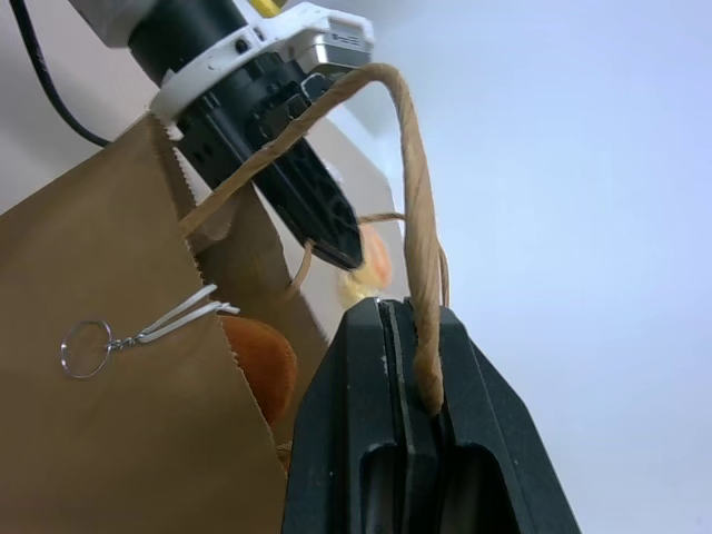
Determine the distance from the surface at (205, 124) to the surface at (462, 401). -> About 14.6 centimetres.
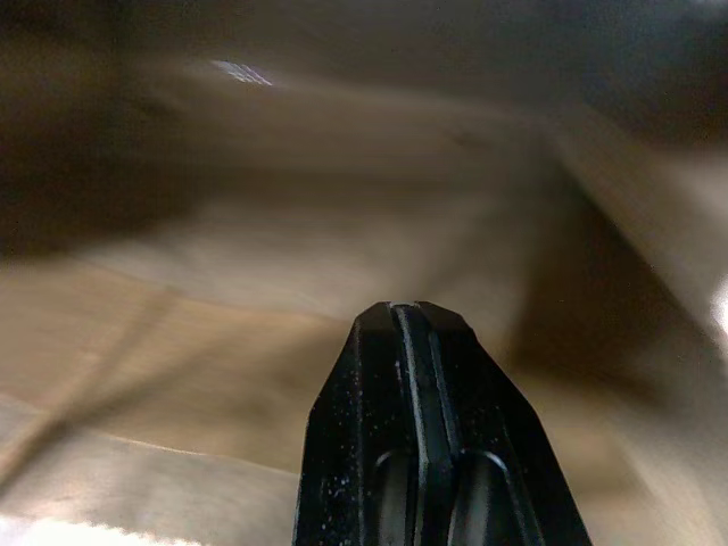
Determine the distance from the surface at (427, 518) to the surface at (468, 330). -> About 3.2 centimetres.
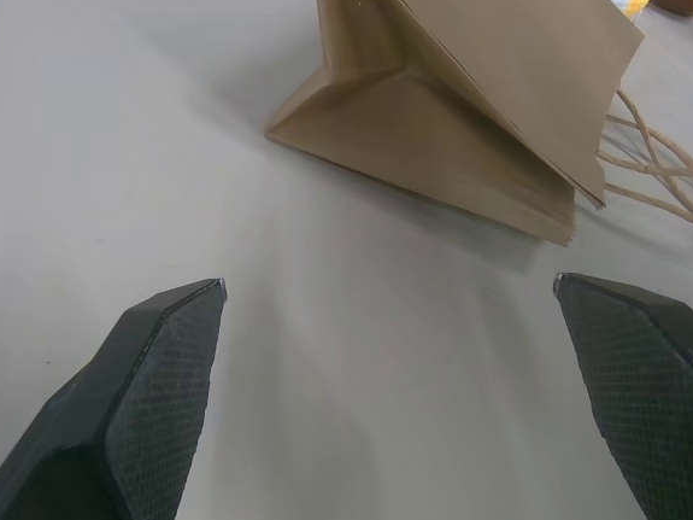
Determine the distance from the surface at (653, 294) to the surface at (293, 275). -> About 10.9 centimetres.
